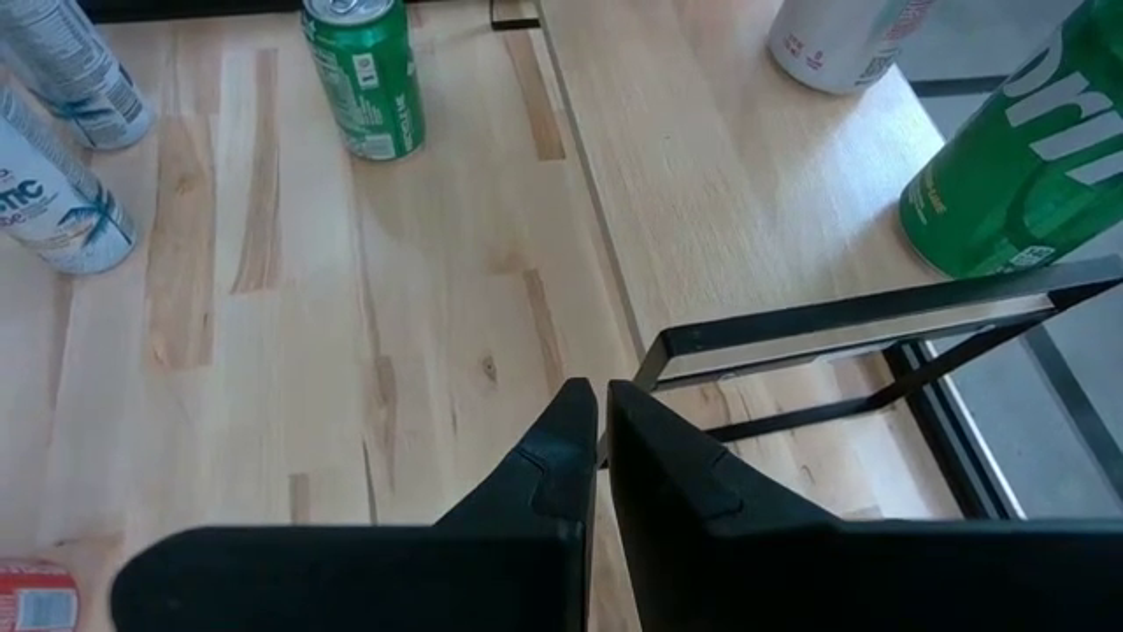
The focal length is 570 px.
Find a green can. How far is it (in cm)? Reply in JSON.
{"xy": [357, 28], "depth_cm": 33.6}
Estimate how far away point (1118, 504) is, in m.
1.228
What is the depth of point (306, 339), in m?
0.372
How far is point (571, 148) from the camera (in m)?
0.463
